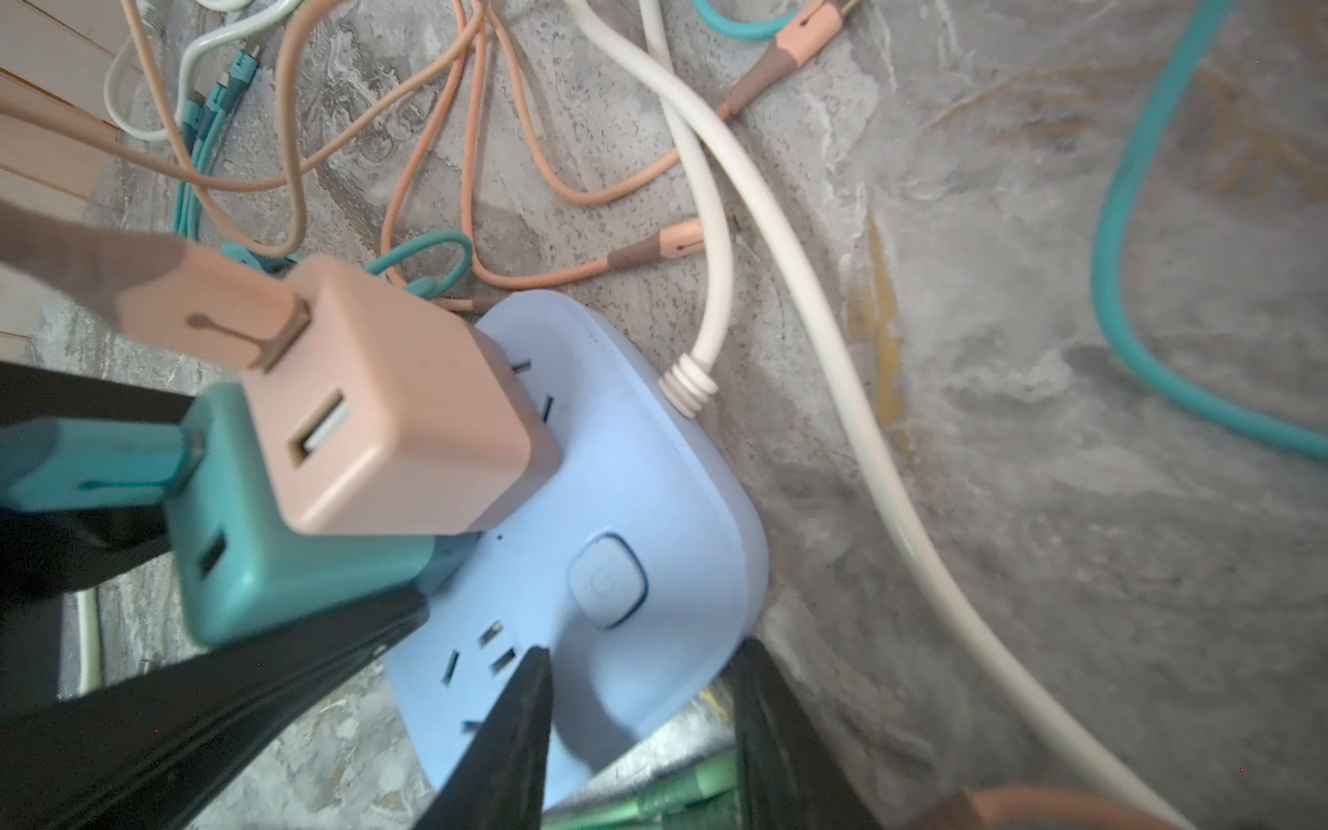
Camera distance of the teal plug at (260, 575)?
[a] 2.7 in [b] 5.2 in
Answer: a
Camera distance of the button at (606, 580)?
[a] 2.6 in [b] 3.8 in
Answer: b
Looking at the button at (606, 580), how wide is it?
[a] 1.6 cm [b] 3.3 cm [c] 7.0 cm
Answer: a
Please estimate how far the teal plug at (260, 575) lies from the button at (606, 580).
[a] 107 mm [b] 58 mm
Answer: b
